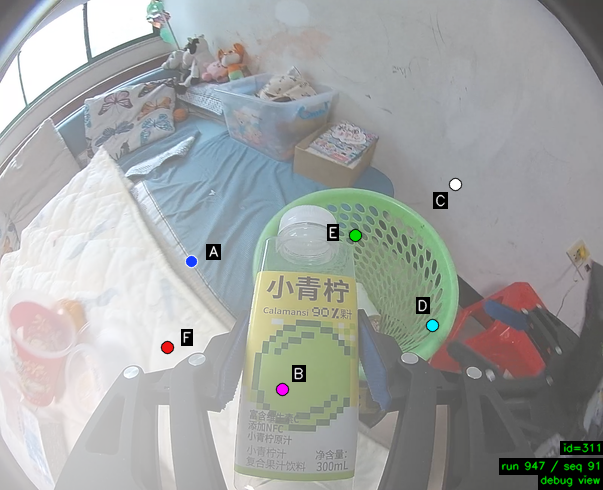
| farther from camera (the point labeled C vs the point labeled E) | the point labeled C |
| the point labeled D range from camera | 26.0 centimeters |
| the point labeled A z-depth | 58.0 centimeters |
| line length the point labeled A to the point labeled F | 45.2 centimeters |
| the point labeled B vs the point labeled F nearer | the point labeled B |
